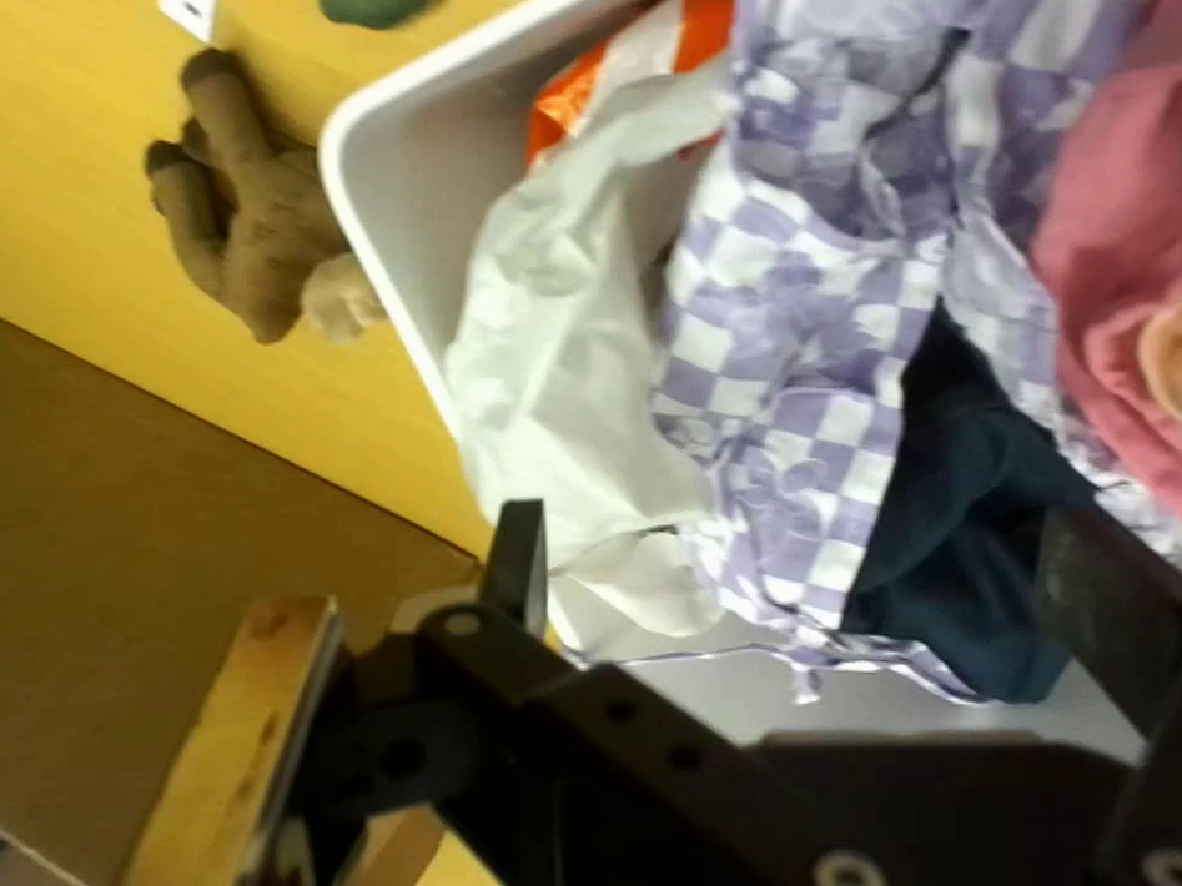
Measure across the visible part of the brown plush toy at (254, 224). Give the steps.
Real size ~ 13.4 cm
Endpoints: (186, 63), (297, 323)
Apparent size = sqrt((297 - 186)**2 + (323 - 63)**2) = 283 px
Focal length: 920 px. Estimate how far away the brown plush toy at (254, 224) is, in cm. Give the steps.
Depth = focal length * real size / apparent size = 920 * 13.4 / 283 = 43.6 cm
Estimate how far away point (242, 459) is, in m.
0.617
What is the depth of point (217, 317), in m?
0.586
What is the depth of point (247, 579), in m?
0.543
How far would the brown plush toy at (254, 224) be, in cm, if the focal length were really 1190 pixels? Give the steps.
Depth = focal length * real size / apparent size = 1190 * 13.4 / 283 = 56.3 cm
